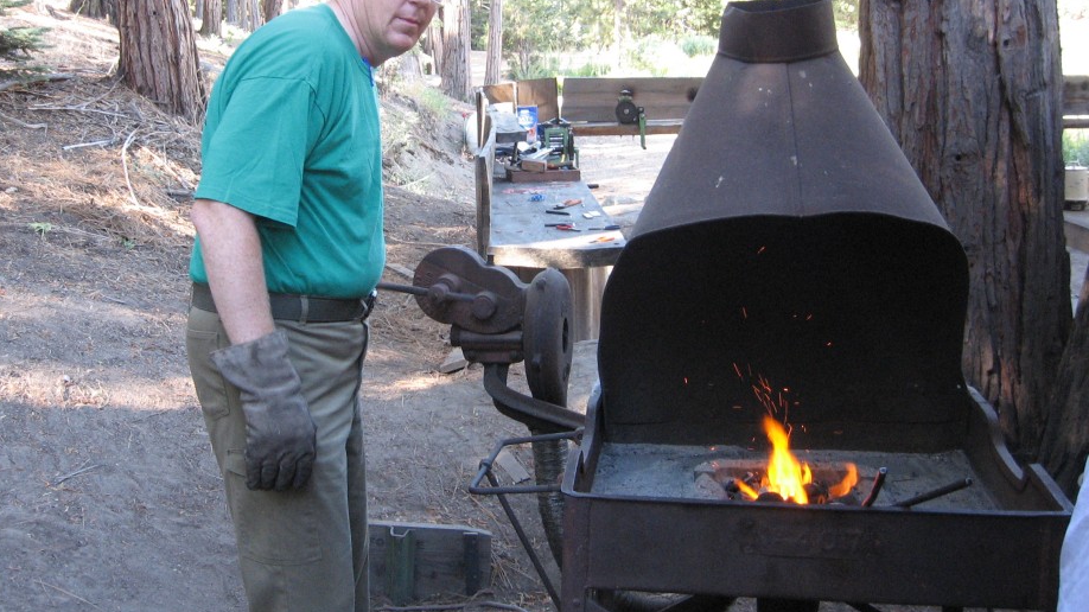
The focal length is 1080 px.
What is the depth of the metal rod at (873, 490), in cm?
218.6
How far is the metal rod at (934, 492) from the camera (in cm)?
227.0
